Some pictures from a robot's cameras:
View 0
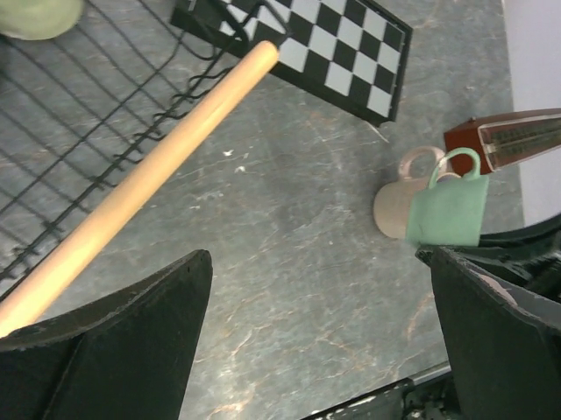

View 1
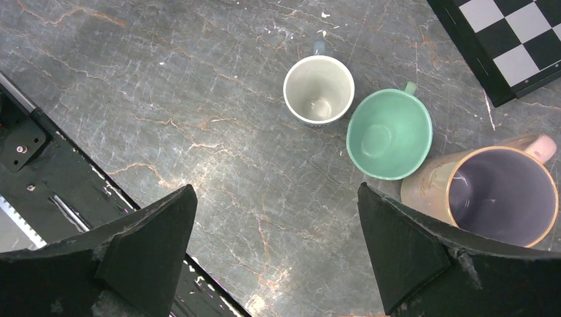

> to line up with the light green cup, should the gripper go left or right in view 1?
right
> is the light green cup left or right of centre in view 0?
right
